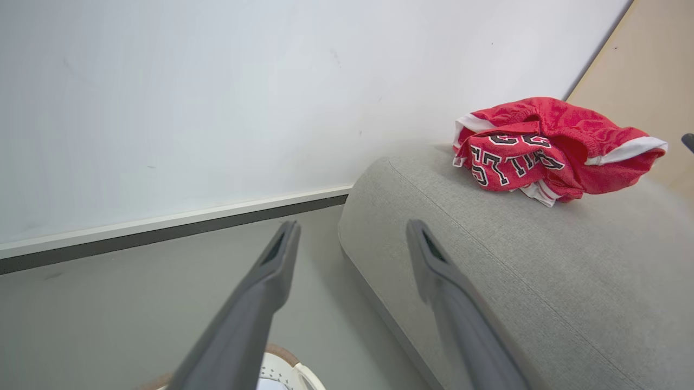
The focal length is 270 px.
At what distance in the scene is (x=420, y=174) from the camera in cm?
45.9

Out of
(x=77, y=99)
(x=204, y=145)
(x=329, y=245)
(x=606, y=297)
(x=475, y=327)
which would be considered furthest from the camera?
(x=329, y=245)

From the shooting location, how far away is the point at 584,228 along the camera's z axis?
396mm

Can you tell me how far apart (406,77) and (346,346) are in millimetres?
664

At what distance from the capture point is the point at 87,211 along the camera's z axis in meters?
0.479

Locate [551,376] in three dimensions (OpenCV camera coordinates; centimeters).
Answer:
(23.6, 19.8, 29.4)

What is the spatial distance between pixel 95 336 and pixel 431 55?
3.078 feet

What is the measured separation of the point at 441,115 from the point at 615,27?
3.438ft

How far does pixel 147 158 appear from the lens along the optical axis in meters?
0.483

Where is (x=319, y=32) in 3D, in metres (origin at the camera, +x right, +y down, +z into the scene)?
(-0.053, -0.336, 0.506)

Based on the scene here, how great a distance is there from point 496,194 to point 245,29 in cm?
50.0

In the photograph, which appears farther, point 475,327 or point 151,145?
point 151,145

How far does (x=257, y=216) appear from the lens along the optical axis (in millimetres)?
716

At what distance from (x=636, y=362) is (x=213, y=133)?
2.324 feet

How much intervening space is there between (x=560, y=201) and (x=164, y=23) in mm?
688

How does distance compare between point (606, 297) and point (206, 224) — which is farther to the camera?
point (206, 224)

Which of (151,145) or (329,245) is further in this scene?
(329,245)

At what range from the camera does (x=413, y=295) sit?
1.423 feet

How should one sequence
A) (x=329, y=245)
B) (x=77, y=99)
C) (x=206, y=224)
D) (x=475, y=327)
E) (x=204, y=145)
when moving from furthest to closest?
(x=329, y=245), (x=206, y=224), (x=204, y=145), (x=77, y=99), (x=475, y=327)

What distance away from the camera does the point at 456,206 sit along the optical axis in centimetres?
40.8

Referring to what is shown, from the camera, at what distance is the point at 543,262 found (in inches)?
13.46

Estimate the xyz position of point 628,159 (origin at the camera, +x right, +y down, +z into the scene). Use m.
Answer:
(0.397, -0.066, 0.355)

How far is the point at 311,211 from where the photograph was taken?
82.1 centimetres
